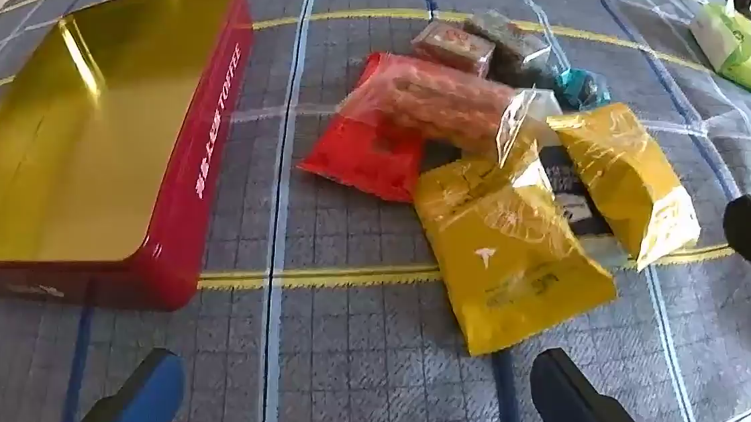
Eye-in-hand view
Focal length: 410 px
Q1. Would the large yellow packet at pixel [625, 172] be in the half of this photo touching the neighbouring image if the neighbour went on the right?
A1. Yes.

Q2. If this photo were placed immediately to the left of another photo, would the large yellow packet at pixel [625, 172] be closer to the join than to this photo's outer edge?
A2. Yes.

